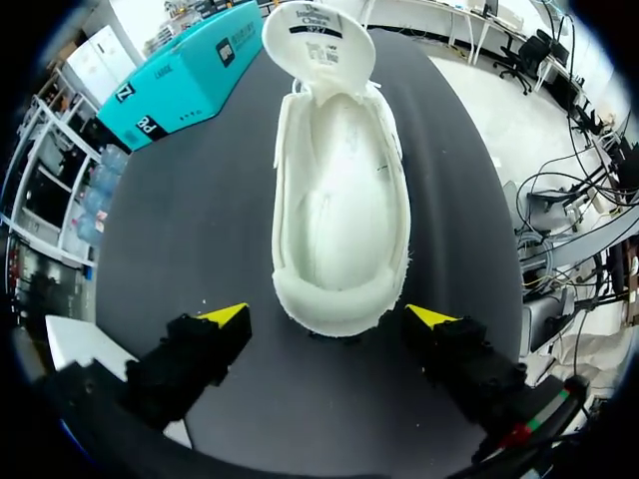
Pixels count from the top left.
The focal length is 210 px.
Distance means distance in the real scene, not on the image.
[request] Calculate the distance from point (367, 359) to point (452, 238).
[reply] 0.139 m.
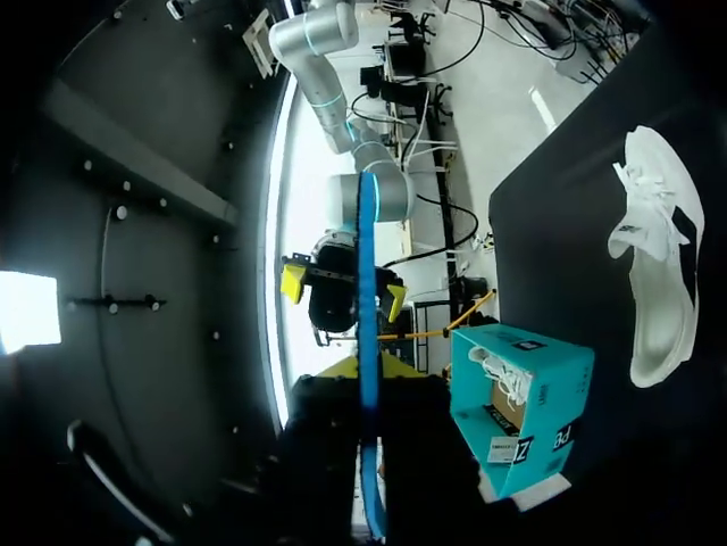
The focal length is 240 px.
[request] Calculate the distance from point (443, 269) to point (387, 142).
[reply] 1.902 m.
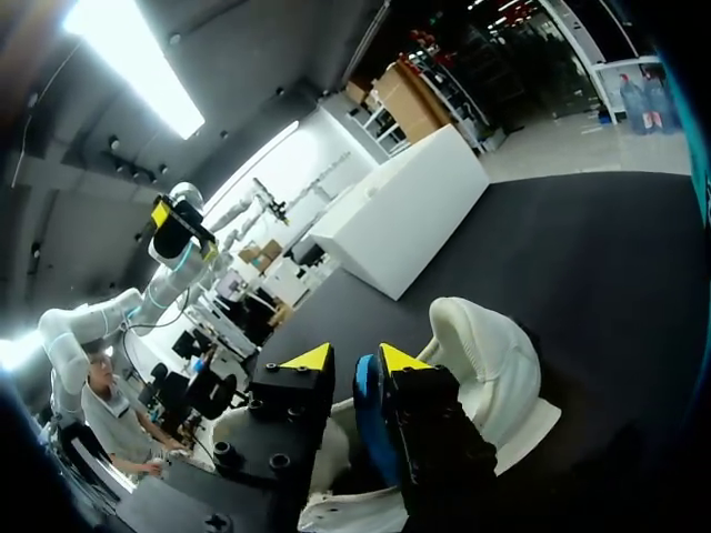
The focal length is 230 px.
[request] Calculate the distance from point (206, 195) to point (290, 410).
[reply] 5.087 m.
